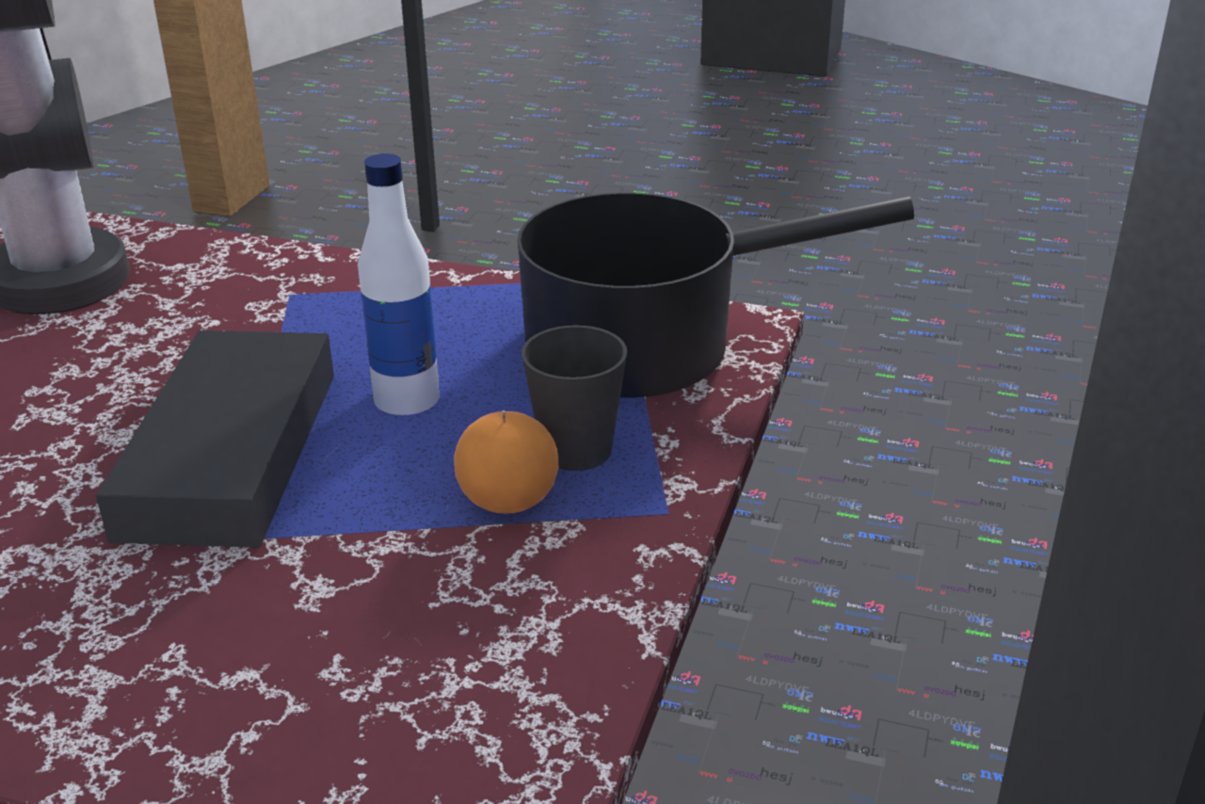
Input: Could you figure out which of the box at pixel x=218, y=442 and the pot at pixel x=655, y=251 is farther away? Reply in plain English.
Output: the pot
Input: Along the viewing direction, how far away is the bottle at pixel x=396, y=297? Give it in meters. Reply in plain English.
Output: The camera is 1.16m from the bottle at pixel x=396, y=297.
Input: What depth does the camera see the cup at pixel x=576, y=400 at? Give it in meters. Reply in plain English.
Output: Depth: 1.10m.
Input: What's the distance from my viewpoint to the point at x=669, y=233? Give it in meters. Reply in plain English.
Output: About 1.36m from the camera.
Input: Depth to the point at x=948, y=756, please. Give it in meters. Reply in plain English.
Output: Close to 1.85m.
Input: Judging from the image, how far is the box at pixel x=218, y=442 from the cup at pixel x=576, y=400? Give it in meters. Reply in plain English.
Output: ~0.29m
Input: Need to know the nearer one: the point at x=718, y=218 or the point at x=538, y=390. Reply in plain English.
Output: The point at x=538, y=390, I think.
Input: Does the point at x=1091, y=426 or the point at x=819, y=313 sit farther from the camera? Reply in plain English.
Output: That would be the point at x=819, y=313.
